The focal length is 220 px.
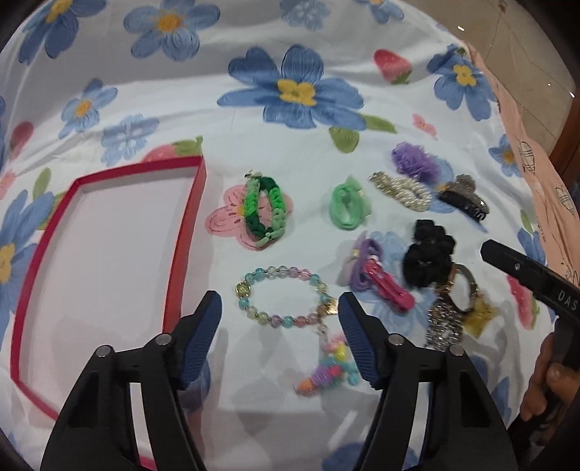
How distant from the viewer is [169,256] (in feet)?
0.60

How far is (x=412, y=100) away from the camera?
0.41m

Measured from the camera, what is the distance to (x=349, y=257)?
0.19 m

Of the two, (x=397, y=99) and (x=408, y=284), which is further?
(x=397, y=99)

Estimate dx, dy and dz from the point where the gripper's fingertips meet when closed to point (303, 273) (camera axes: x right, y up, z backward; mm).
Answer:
(20, 6, -52)

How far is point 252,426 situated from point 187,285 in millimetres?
119

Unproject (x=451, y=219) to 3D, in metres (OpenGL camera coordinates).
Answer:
(0.224, 0.025, -0.229)

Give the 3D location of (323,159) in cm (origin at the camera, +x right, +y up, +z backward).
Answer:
(5.4, 9.8, -26.4)

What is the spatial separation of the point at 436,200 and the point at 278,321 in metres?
0.27

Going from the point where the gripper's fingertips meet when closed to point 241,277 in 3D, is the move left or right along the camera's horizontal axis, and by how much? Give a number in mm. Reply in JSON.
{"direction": "left", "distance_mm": 31}

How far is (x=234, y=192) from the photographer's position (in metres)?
0.23

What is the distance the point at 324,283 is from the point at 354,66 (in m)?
0.49

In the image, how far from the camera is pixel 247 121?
297 millimetres

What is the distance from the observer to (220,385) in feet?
0.41

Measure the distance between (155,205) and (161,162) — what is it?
0.05 meters

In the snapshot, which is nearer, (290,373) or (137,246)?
(290,373)

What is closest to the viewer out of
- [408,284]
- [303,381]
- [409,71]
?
[303,381]

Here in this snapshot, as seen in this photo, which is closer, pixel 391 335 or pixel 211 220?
pixel 391 335

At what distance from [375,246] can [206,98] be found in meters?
0.35

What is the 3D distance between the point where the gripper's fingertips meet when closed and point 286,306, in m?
0.04

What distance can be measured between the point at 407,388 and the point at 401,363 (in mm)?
12

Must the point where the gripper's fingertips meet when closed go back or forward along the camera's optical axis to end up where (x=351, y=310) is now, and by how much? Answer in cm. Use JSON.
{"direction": "back", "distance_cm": 3.3}

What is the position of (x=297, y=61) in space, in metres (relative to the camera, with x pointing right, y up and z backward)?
(0.037, 0.365, -0.353)

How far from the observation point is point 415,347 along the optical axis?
67 millimetres

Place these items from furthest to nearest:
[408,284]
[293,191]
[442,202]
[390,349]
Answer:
[442,202], [293,191], [408,284], [390,349]

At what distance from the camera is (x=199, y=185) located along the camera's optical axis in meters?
0.21

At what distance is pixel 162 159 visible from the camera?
0.22 metres
